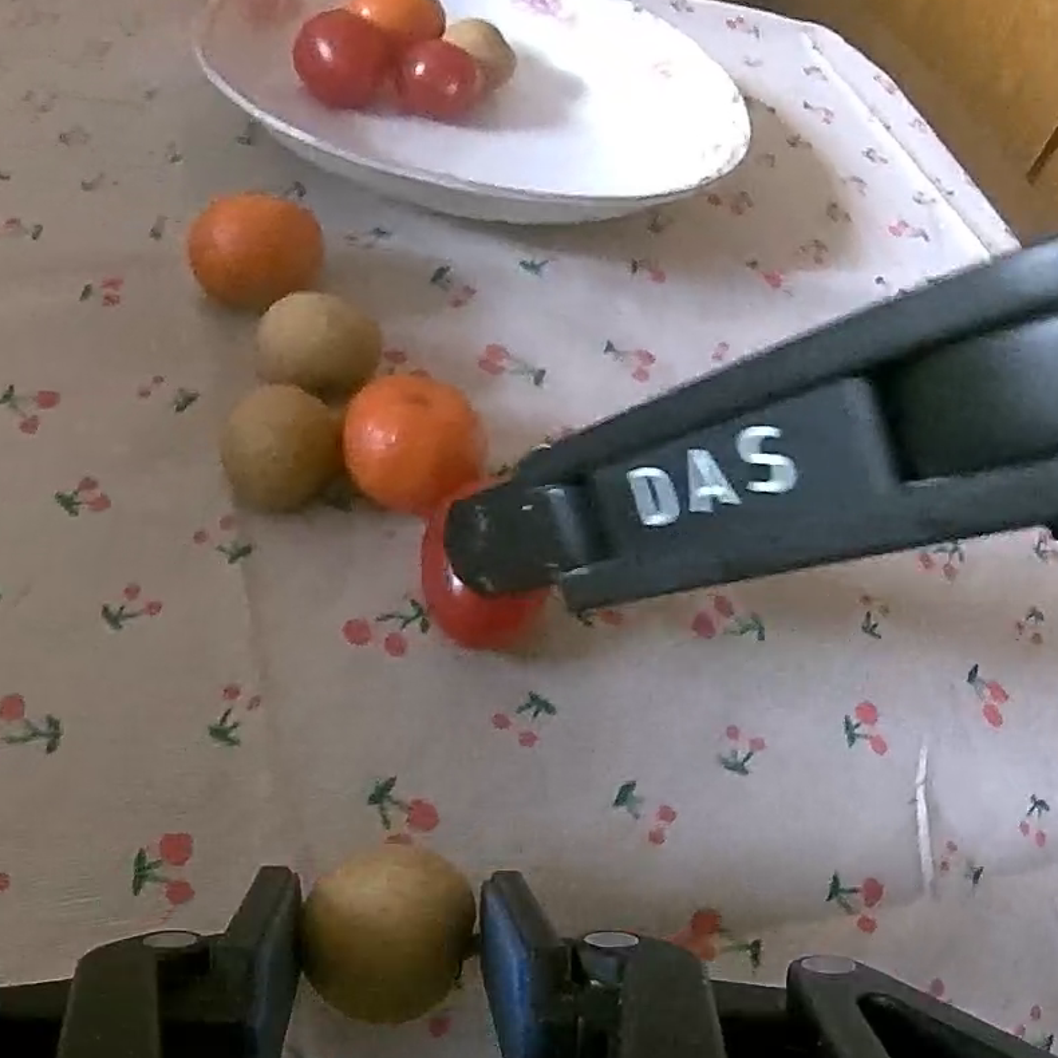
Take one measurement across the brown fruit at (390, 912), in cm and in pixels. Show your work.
Real size ~ 2.8 cm
Opposite edges: (358, 1018), (411, 845)
Size in the image = sqrt((411 - 358)**2 + (1018 - 845)**2) = 181 px
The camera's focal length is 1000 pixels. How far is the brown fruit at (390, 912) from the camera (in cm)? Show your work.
Distance from the camera = focal length * real size / size in the image = 1000 * 2.8 / 181 = 15.5 cm
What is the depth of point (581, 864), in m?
0.196
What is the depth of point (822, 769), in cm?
21.5
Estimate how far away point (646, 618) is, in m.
0.227
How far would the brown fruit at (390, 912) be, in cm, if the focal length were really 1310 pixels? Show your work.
Distance from the camera = focal length * real size / size in the image = 1310 * 2.8 / 181 = 20.3 cm
